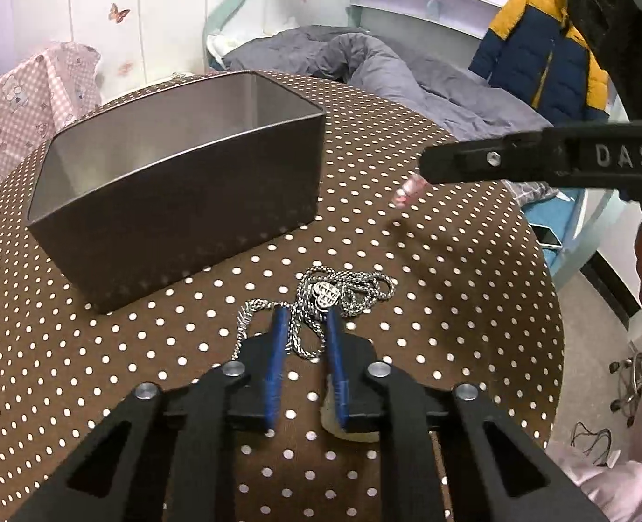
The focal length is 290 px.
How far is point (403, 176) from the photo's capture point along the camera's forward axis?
0.213m

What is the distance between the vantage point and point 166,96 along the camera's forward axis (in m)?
0.140

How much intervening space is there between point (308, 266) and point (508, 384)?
0.415ft

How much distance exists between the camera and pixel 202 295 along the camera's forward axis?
134 millimetres

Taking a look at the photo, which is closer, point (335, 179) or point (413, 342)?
point (413, 342)

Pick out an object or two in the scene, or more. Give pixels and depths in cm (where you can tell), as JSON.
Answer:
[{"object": "dark rectangular metal box", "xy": [174, 198], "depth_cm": 10.2}, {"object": "braided silver chain necklace", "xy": [342, 291]}]

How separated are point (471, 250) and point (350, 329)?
101mm

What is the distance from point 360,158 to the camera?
8.69 inches

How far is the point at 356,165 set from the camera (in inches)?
8.40

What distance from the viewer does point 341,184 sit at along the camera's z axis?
197 mm

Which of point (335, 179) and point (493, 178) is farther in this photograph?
point (335, 179)

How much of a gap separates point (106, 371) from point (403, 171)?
0.237m

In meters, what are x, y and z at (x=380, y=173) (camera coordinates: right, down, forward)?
(0.046, -0.066, 0.211)

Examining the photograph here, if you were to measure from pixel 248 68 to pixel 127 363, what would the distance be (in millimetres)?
1408

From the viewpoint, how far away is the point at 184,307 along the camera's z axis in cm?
12.8

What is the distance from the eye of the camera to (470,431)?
5.3cm

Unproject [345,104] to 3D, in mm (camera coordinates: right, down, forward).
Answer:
(29, -177, 294)

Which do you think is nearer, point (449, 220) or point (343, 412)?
point (343, 412)
